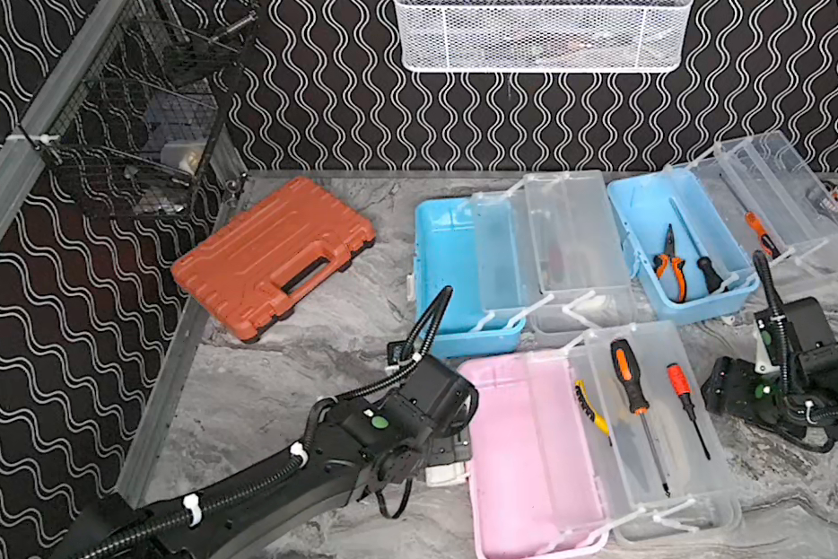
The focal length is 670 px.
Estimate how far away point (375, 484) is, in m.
0.602
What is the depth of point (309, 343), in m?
1.010
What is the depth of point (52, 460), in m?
0.788
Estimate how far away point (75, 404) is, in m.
0.823
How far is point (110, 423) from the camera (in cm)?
91.4
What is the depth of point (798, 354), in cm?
65.8
